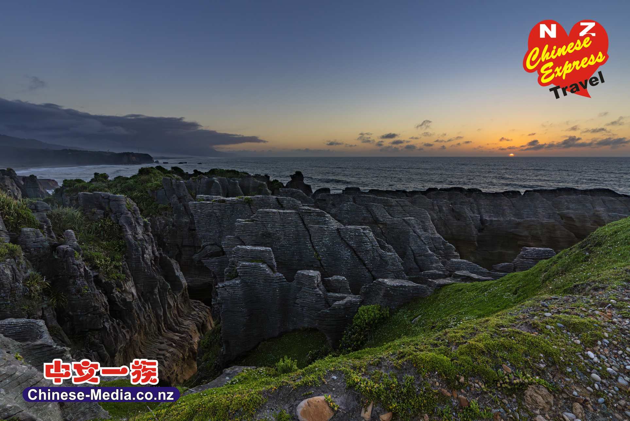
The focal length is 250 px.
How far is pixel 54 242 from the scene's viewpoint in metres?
16.6

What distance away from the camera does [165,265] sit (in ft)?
83.9

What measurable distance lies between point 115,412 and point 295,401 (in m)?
8.28

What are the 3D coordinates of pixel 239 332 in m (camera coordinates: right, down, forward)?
(-5.30, 8.60, 17.47)

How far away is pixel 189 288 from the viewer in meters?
35.1

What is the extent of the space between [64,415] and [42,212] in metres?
16.3

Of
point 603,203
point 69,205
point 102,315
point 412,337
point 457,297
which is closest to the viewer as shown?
point 412,337

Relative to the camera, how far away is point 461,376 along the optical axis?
21.5 feet

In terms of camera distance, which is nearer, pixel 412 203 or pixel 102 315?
pixel 102 315

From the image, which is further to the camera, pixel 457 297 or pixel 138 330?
pixel 138 330

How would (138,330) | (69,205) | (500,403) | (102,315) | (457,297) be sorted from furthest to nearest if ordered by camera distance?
(69,205)
(138,330)
(102,315)
(457,297)
(500,403)

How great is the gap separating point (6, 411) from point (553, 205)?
5774 cm

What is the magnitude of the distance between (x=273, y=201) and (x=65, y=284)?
52.7ft

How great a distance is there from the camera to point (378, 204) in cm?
2934

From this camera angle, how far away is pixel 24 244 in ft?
49.1

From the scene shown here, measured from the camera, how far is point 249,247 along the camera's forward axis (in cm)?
1775

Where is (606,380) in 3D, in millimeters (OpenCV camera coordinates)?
(7011, 4099, 5961)

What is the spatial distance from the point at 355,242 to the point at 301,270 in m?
5.02

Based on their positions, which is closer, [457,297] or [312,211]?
[457,297]

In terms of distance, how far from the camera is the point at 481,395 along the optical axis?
20.3 ft

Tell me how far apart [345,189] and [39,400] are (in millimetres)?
43967

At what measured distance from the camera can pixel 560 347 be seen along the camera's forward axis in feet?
22.1

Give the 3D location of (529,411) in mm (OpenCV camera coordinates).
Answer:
(4954, 4641, 5719)
